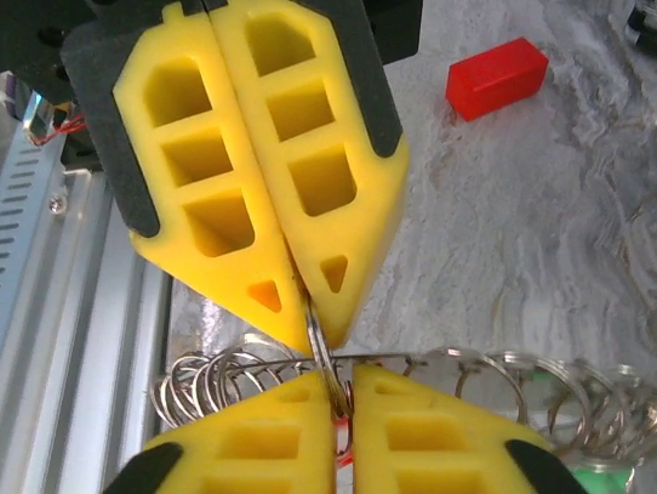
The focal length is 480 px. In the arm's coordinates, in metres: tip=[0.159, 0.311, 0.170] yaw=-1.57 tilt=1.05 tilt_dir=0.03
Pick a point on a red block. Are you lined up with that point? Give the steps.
Red block: at (497, 78)
Going straight down, the gripper lands at: (363, 474)
Error right in the image ≈ 0.097 m
Error up in the image ≈ 0.220 m
Image right, in the arm's axes = (cos(yaw), sin(yaw)) = (cos(-1.57), sin(-1.57)) = (0.001, -1.000)
Image up, in the arm's axes = (-sin(yaw), cos(yaw)) = (1.000, 0.001)
Move = error right × image right + error up × image up = 0.097 × (0.001, -1.000) + 0.220 × (1.000, 0.001) = (0.220, -0.097) m
Goal = tip + move = (0.159, 0.311) + (0.220, -0.097) = (0.379, 0.214) m
Distance to move = √(0.220² + (-0.097)²) = 0.240 m
Lined up (within 0.02 m)? 0.240 ≥ 0.02, so no
